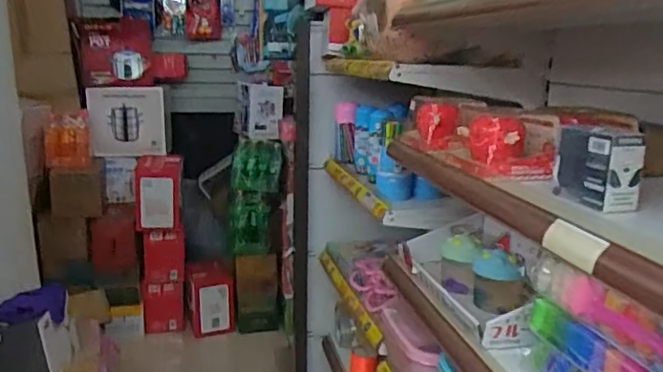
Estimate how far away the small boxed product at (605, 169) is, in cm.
64.9
